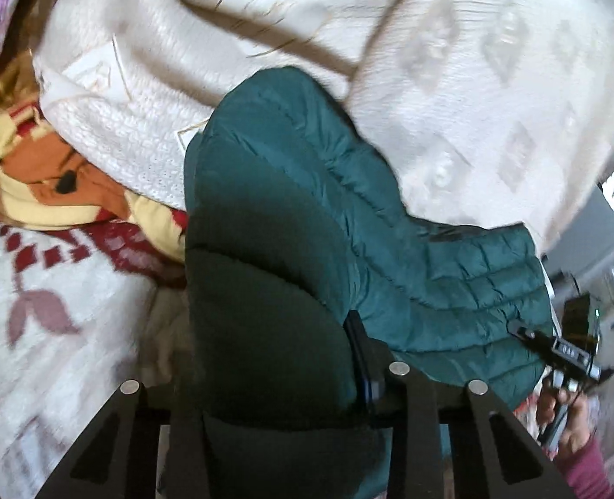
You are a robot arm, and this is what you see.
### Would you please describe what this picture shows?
A dark green, puffy quilted garment is held up in front of pale patterned fabrics, with black gripper jaws at the bottom and a hand holding another black gripper tool at the right.

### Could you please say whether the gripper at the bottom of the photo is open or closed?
It looks open, as its two black jaws are apart with green fabric between them.

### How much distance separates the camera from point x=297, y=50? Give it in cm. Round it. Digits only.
27

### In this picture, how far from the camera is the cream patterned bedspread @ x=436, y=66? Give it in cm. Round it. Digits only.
25

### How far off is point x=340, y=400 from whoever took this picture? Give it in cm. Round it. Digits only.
7

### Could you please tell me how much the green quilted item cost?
I'm afraid the photo can't tell me its price.

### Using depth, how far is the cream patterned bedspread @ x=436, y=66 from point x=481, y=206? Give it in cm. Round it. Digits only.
27

